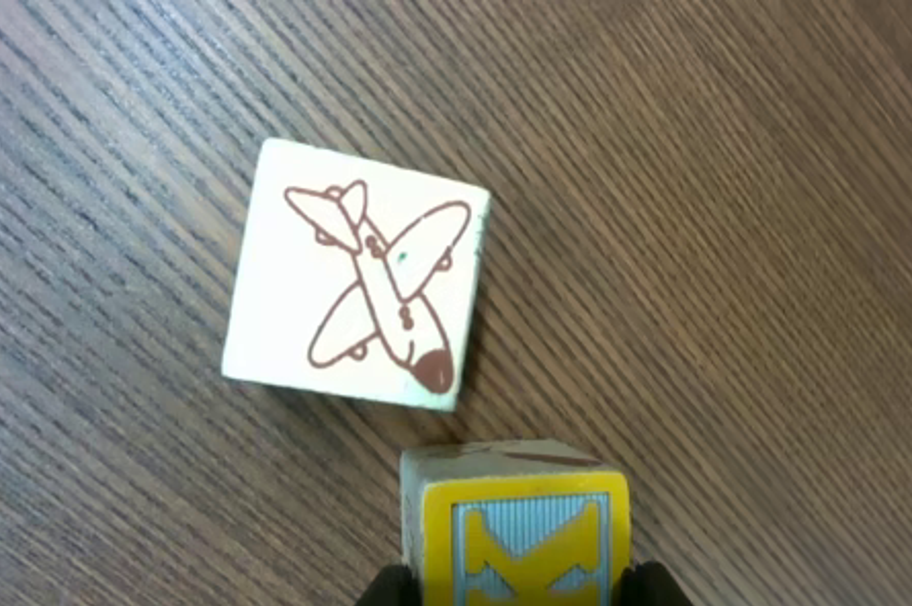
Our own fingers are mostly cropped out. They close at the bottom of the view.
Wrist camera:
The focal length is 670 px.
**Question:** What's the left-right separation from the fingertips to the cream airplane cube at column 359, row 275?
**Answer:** left 2.0 cm

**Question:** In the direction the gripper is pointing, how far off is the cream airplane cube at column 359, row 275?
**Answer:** 1.0 cm

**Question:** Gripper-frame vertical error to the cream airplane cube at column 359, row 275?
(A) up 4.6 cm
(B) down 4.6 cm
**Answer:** A

